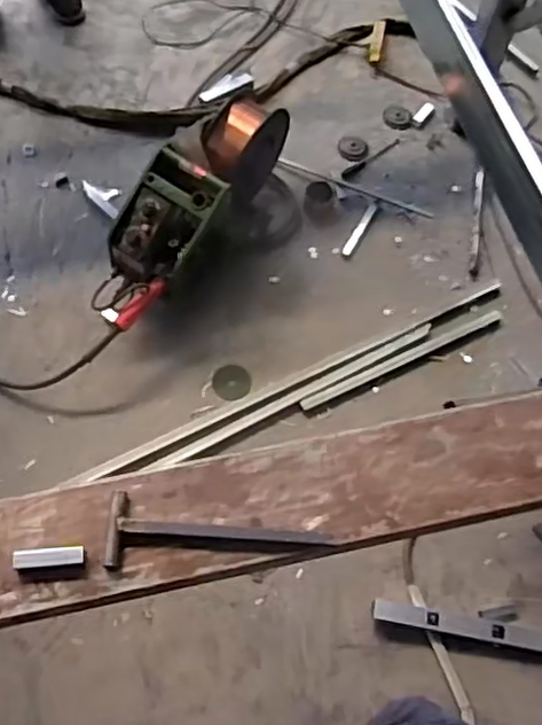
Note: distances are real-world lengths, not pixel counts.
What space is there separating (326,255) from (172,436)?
629 millimetres

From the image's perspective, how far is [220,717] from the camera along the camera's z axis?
1344mm

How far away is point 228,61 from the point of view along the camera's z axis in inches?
84.13

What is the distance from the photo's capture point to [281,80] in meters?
2.170

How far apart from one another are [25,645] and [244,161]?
112.6 cm

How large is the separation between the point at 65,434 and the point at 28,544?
75.1 cm

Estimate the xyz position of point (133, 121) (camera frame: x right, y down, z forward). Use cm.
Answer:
(-39.2, -68.5, 204.4)

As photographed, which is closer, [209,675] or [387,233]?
[209,675]

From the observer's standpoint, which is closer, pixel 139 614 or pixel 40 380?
pixel 139 614

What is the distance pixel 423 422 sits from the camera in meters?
0.962

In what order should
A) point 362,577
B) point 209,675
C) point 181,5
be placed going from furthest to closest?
point 181,5 > point 362,577 > point 209,675

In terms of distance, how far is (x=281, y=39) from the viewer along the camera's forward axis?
2.170m

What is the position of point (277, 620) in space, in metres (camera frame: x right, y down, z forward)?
(0.013, 0.524, 1.450)

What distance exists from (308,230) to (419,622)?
3.233ft

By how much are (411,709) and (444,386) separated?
117.1 centimetres

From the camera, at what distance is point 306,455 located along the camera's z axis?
918 mm

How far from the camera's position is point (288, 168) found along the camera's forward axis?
77.18 inches

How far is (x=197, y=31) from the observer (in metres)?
2.144

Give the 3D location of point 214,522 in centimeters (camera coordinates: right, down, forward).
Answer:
(-7.0, 19.8, 88.2)

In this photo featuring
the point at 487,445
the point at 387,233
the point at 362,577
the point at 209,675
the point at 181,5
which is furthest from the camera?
the point at 181,5

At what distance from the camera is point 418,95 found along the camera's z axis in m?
2.184

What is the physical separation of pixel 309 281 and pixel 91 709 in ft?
3.625

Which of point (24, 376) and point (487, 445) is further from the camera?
point (24, 376)
